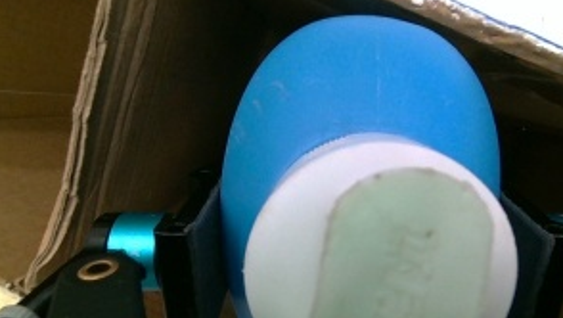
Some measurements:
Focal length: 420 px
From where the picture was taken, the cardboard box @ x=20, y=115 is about 8.5 in away.
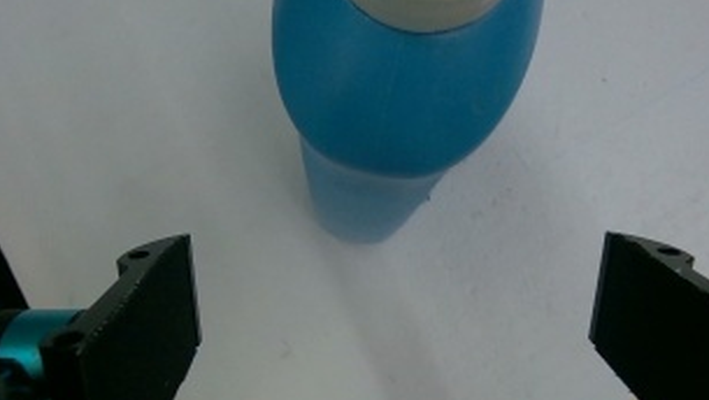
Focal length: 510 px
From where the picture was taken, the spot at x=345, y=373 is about 9.3 in away.
